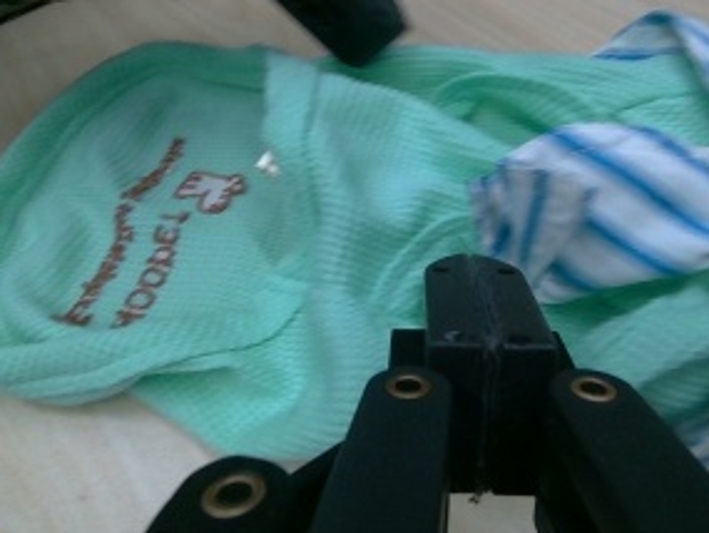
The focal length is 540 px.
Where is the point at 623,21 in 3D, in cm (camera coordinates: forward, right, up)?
(21.5, 11.4, 10.4)

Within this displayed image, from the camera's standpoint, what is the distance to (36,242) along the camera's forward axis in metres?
0.193

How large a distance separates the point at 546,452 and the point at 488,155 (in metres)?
0.093

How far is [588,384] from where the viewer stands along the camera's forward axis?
0.066 meters

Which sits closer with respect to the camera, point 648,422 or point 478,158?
point 648,422

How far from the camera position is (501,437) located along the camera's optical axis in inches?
2.88

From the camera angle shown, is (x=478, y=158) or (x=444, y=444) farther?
(x=478, y=158)

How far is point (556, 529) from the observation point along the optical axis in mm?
65

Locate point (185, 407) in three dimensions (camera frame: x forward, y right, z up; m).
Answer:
(0.154, -0.045, -0.038)

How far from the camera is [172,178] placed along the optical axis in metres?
0.202

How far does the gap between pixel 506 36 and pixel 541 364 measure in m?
0.194

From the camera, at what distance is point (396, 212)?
0.137 meters

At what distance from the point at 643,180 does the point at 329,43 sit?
0.123 metres

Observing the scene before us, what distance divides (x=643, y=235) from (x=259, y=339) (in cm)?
9.3

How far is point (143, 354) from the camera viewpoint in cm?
15.3

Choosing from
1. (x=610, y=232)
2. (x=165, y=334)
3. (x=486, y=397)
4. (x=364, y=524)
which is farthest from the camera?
(x=165, y=334)

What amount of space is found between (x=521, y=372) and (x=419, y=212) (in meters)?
0.074

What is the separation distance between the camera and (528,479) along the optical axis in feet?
0.241

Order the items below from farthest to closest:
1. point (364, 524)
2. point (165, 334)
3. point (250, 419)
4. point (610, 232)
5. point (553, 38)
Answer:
point (553, 38) > point (165, 334) > point (250, 419) > point (610, 232) > point (364, 524)

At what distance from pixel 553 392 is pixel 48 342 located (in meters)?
0.147

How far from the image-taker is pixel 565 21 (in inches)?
8.72

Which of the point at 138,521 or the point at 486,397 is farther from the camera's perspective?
the point at 138,521

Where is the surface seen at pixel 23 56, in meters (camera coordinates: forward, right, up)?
(0.275, -0.157, 0.101)
